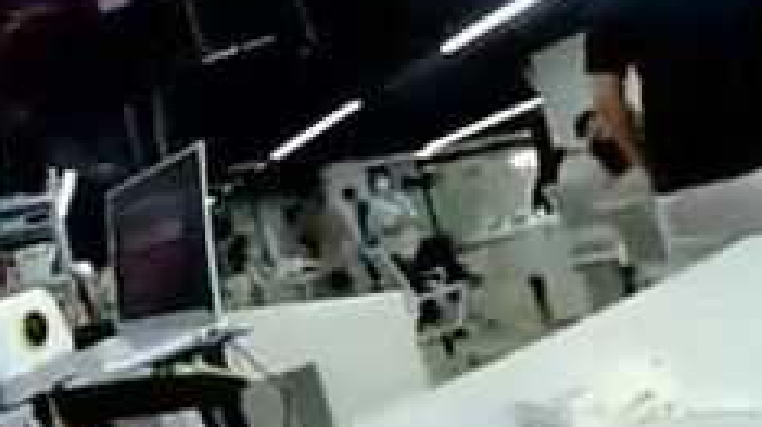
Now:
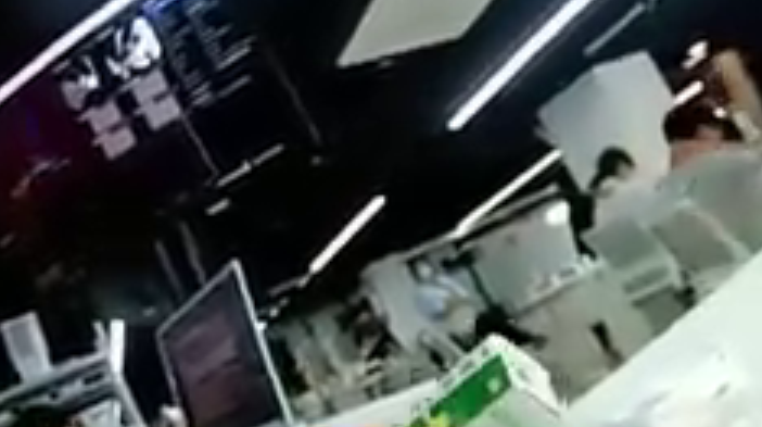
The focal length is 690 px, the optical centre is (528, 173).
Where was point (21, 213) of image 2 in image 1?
[0, 48]
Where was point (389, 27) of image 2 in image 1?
out of view
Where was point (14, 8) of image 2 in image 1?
out of view
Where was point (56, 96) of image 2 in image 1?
out of view
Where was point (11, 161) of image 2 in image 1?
out of view
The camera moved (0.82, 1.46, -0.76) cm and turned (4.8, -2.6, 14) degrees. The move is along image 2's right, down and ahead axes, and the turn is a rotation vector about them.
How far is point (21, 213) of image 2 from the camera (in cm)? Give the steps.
Same point in image 1: (0, 48)
Lens distortion: too large to triangulate
Depth by eye ≈ 88.9 cm
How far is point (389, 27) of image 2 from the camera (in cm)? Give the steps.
Same point in image 1: out of view, so can't triangulate
Depth by eye ≈ 374.7 cm
